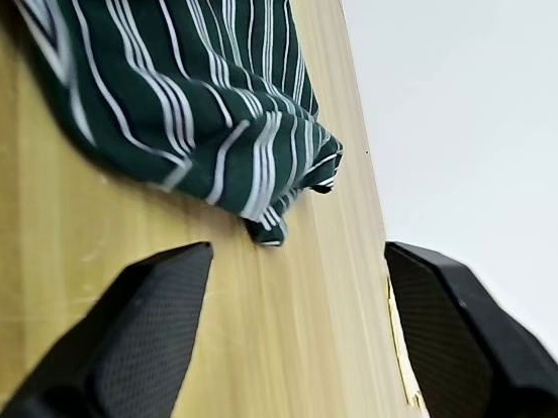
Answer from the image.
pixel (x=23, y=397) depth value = 4.5cm
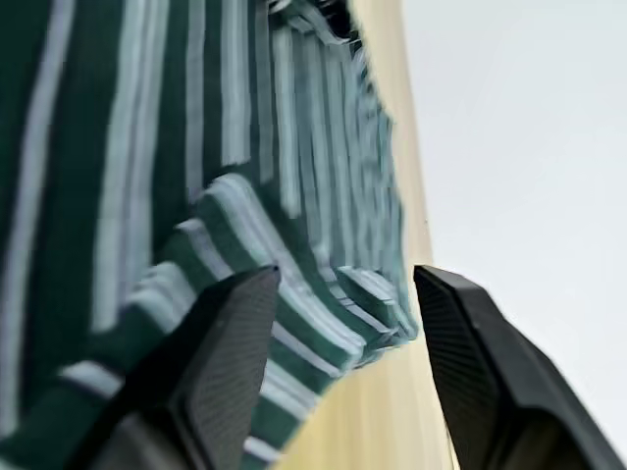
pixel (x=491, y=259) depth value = 61.1cm
